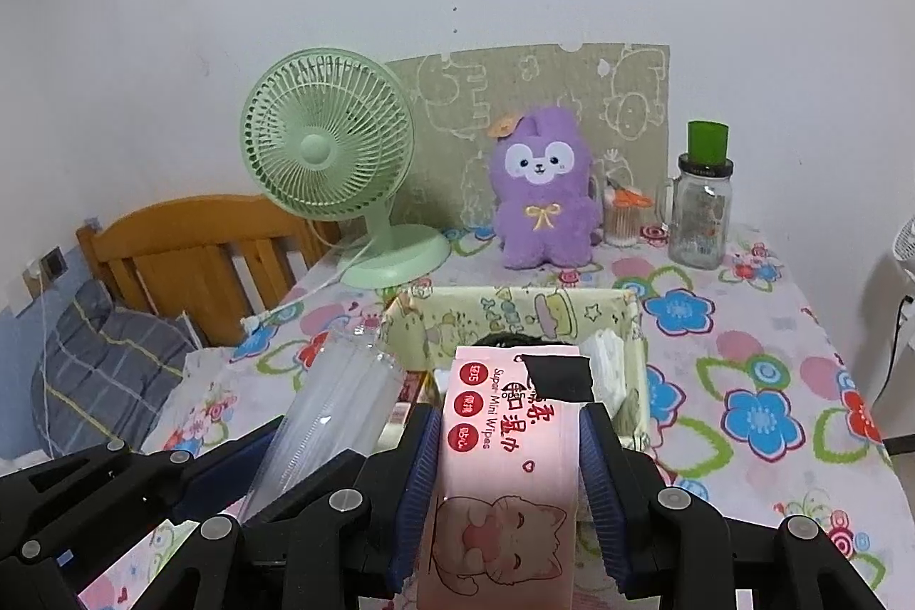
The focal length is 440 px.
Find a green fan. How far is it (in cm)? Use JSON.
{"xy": [331, 167], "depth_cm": 44.0}
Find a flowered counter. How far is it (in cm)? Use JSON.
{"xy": [747, 373], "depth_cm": 37.4}
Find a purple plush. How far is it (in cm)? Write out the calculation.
Pixel: (544, 195)
Endpoints: (495, 193), (590, 184)
Span in pixels = √((590 - 495)² + (193 - 184)²) = 95 px
Actual span ≈ 12.6 cm
Distance from the camera = focal length · actual span / span in pixels = 440 · 12.6 / 95 = 58.4 cm
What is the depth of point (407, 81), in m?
0.588
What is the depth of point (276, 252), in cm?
76.2
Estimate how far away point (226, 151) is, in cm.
67.5
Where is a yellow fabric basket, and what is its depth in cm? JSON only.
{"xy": [512, 309], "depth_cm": 35.9}
